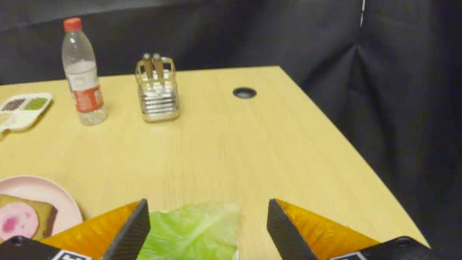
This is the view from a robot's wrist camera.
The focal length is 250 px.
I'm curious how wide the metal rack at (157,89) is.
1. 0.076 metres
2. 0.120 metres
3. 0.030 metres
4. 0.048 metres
1
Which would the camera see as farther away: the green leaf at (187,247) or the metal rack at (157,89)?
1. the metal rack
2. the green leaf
1
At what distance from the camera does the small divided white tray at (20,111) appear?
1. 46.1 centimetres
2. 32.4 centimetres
1
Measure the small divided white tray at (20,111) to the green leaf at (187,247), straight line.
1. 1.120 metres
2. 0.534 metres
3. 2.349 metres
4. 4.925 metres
2
